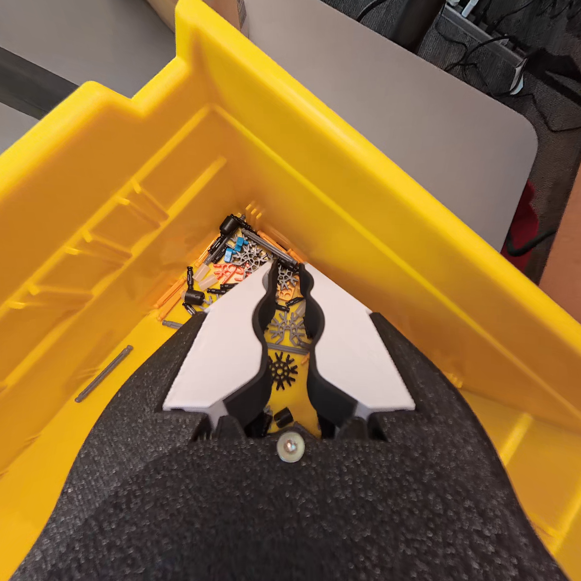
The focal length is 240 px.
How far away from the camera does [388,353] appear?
0.079m

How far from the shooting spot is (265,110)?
0.075 metres

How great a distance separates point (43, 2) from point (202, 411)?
0.921 ft

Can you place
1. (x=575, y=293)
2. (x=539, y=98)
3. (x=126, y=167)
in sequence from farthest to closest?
(x=539, y=98) > (x=575, y=293) > (x=126, y=167)

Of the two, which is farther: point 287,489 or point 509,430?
point 509,430

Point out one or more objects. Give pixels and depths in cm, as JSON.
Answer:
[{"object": "yellow bin", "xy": [314, 157], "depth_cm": 7.8}]

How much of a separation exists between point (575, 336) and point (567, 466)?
7.4 centimetres

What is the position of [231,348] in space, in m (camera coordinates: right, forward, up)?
(-0.019, 0.080, -0.019)

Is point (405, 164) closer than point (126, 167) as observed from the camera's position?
No

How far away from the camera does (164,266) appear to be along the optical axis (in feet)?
0.434

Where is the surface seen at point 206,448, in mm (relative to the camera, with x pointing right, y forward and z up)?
(-18, 52, -33)

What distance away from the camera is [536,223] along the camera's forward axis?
26.63 inches

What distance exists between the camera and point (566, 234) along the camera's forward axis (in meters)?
0.145

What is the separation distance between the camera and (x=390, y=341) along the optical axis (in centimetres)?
8.3

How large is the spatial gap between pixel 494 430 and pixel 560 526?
4.0 centimetres

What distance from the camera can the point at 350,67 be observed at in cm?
18.3

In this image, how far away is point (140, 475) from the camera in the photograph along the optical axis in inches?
1.87

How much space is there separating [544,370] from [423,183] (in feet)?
0.478
